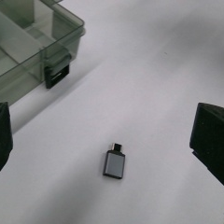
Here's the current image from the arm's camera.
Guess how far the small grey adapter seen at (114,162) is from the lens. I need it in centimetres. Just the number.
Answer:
15.1
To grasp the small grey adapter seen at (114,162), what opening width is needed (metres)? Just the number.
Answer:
0.015
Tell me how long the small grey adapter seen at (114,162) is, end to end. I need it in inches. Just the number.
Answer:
1.0
